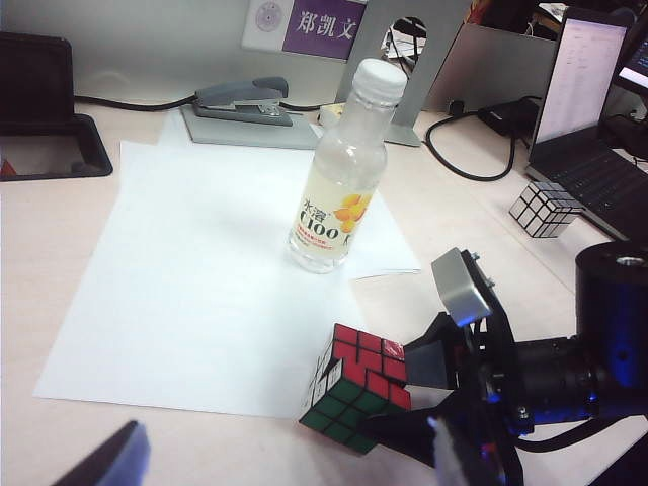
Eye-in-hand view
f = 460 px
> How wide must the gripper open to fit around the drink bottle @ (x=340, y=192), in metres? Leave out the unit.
0.062
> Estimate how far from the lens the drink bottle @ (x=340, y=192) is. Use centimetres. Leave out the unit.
39.9
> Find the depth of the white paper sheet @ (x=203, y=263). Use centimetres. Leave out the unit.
42.4
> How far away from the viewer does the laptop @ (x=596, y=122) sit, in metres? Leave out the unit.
0.983
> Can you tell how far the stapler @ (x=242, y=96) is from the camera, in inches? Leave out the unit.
24.0
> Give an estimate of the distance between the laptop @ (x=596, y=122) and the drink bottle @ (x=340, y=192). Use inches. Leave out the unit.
32.8
